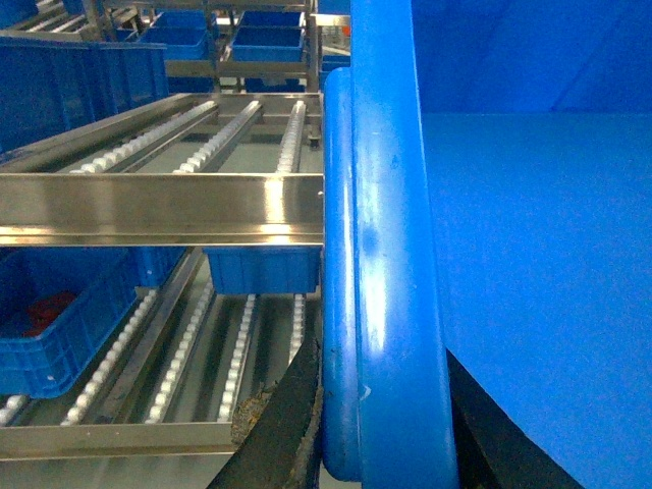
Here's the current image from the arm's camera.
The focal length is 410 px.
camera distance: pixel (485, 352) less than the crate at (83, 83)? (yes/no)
Yes.
